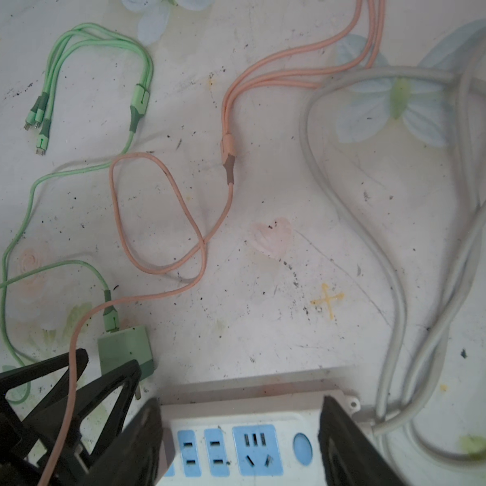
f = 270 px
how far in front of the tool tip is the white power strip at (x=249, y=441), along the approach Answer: 6.2 cm.
